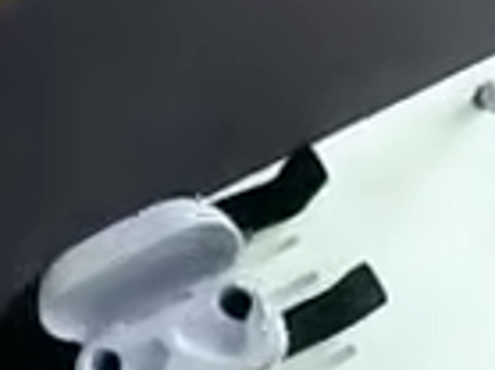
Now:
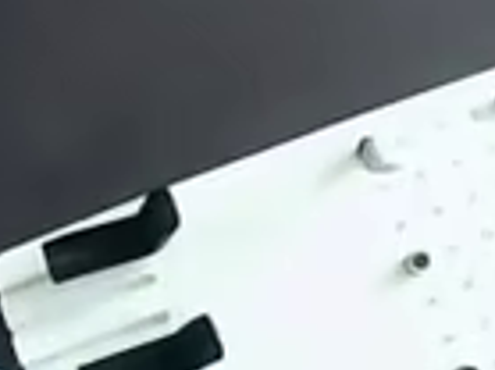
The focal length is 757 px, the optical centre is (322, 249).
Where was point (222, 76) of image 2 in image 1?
[333, 43]
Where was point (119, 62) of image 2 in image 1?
[229, 39]
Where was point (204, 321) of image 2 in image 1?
[364, 269]
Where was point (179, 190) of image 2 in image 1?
[321, 147]
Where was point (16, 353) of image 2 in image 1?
hidden
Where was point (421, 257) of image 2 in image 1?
out of view
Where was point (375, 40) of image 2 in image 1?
out of view
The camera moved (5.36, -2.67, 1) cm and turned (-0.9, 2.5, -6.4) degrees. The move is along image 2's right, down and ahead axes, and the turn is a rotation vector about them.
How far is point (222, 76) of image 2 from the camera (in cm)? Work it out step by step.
Match in image 1: (333, 43)
Lens distortion: too large to triangulate
Depth by eye: about 38.3 cm
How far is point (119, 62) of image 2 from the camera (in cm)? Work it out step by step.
Match in image 1: (229, 39)
Lens distortion: too large to triangulate
Depth by eye: about 38.2 cm
